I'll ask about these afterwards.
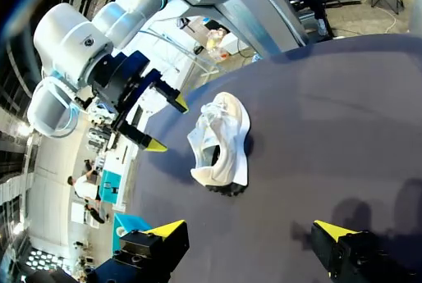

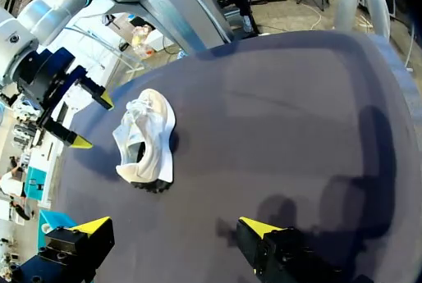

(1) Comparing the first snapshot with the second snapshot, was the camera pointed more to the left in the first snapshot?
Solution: yes
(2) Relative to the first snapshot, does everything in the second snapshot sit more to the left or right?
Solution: left
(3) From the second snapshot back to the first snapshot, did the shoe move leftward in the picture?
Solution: no
